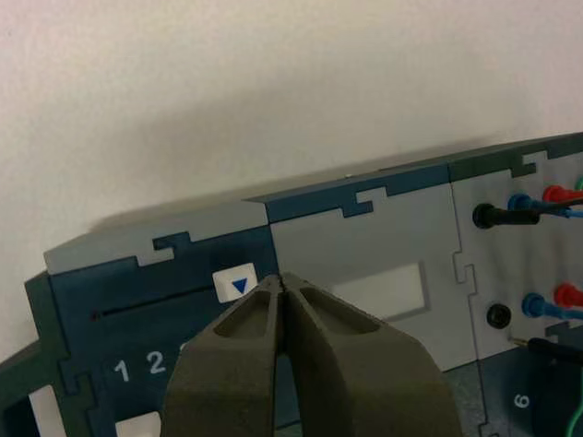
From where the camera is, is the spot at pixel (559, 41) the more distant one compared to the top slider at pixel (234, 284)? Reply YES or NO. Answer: YES
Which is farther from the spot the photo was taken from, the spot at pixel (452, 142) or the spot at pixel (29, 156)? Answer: The spot at pixel (452, 142)
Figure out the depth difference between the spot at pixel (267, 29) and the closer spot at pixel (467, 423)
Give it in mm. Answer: 41 mm
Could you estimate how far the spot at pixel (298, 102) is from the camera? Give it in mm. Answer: 276 mm
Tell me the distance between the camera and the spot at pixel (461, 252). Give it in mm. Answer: 219 mm
